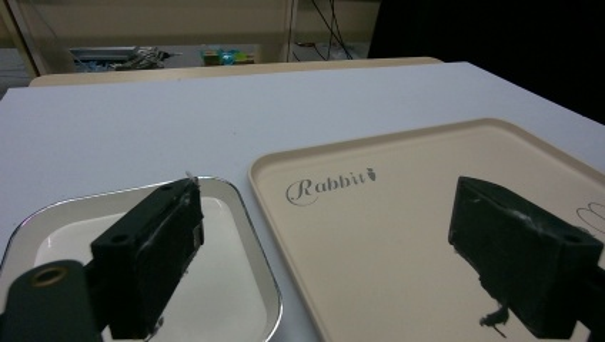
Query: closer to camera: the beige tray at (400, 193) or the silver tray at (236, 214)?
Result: the silver tray
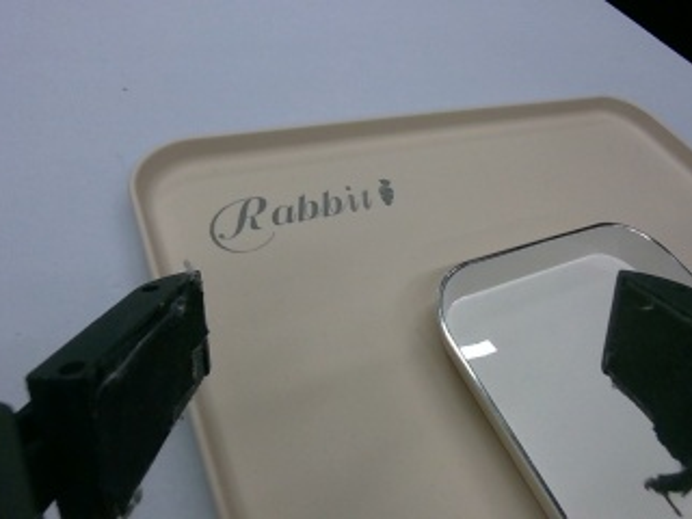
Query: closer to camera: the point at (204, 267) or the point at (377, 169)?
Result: the point at (204, 267)
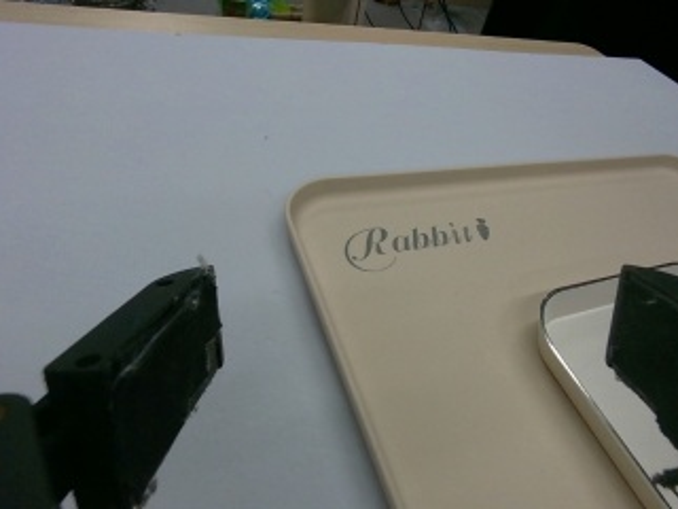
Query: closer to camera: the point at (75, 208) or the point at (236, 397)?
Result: the point at (236, 397)
